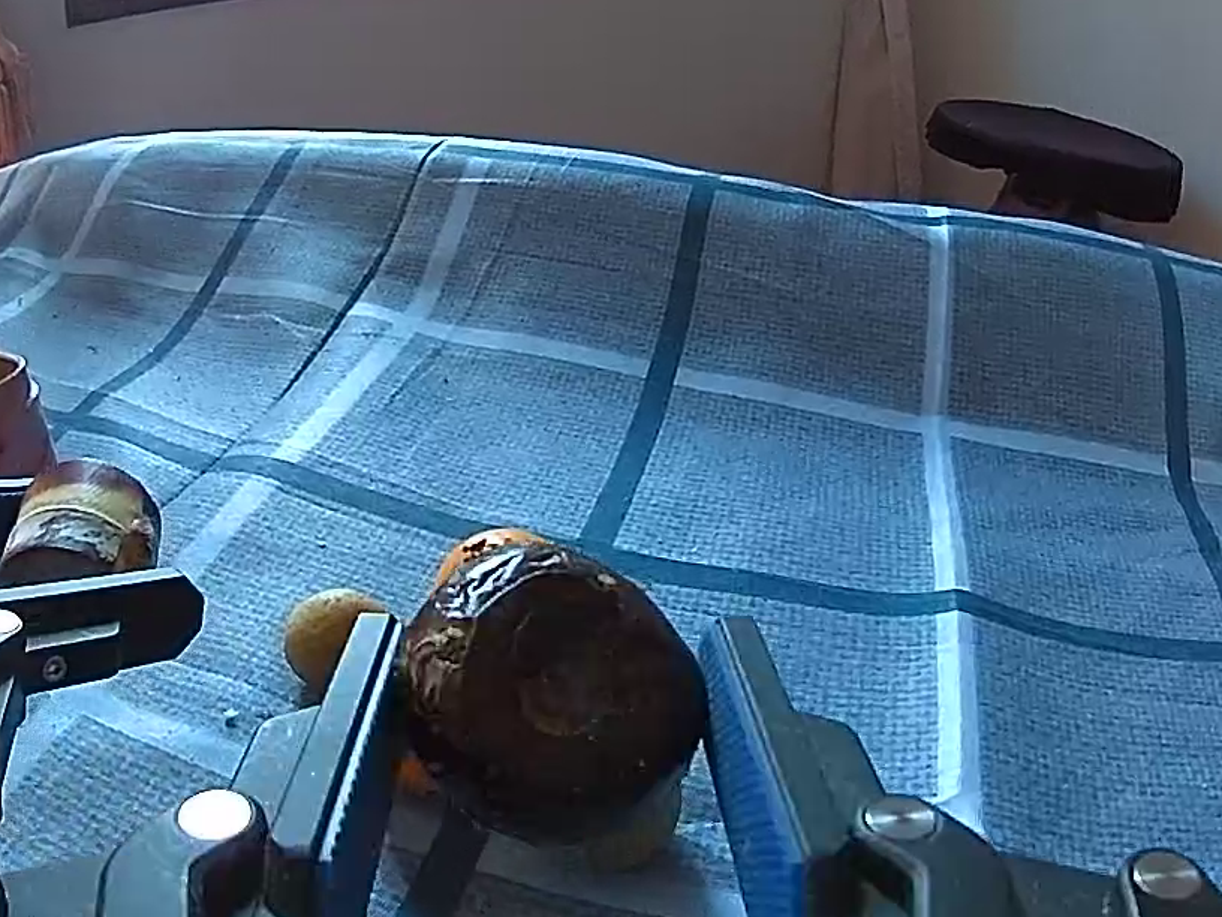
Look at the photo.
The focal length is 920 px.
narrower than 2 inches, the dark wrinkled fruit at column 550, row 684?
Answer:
Yes
